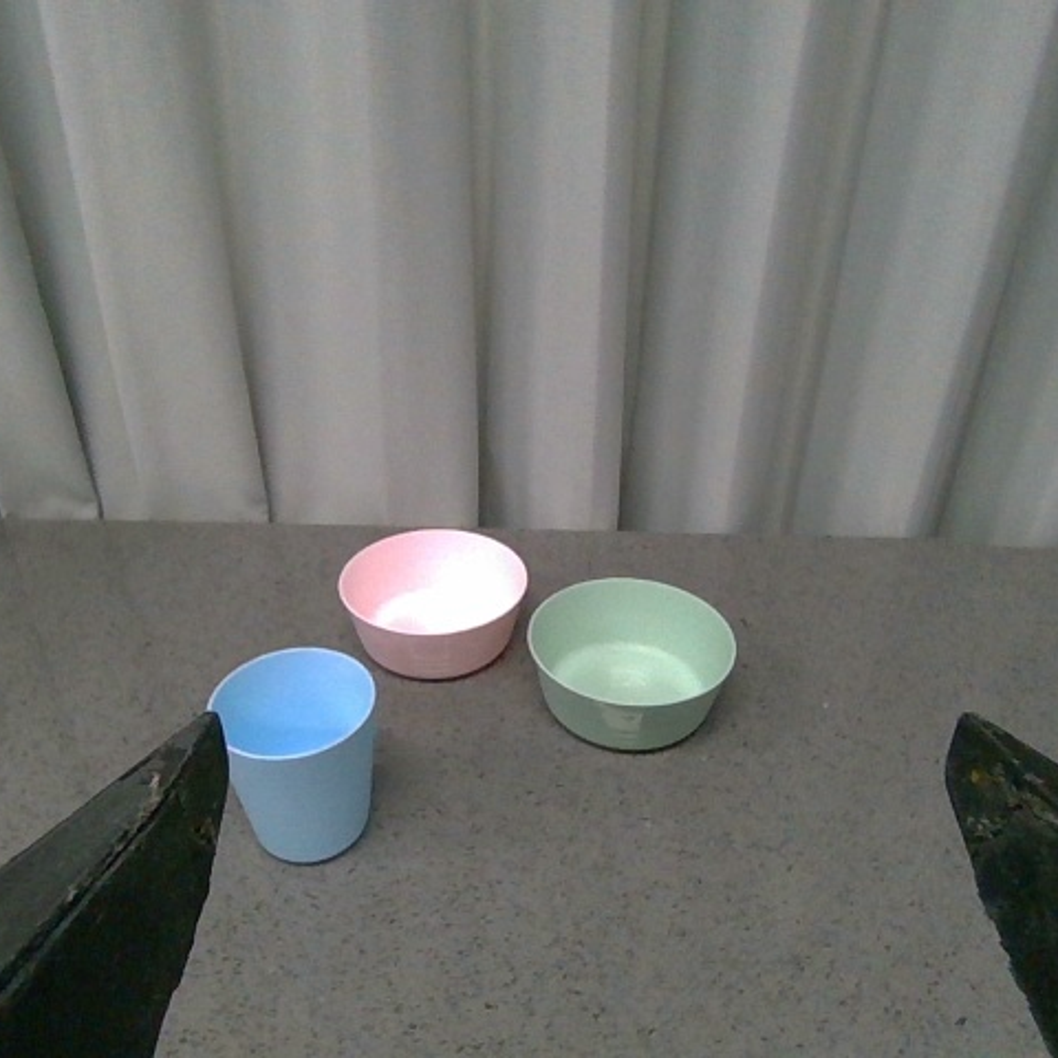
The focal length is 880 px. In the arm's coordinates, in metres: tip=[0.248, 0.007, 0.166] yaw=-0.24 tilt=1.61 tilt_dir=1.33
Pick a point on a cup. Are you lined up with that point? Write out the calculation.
Cup: pixel (298, 706)
Going straight down, the gripper lands: below the image
Offset right in the image ≈ -0.116 m
Offset up in the image ≈ 0.277 m
Image right, in the arm's axes = (cos(yaw), sin(yaw)) = (cos(-0.24), sin(-0.24)) = (0.971, -0.238)
Image up, in the arm's axes = (-sin(yaw), cos(yaw)) = (0.238, 0.971)
Move = offset right × image right + offset up × image up = -0.116 × (0.971, -0.238) + 0.277 × (0.238, 0.971) = (-0.047, 0.297) m
Goal = tip + move = (0.248, 0.007) + (-0.047, 0.297) = (0.201, 0.304) m
Length of the move = √((-0.047)² + 0.297²) = 0.301 m
Lined up (within 0.02 m)? 0.301 ≥ 0.02, so no
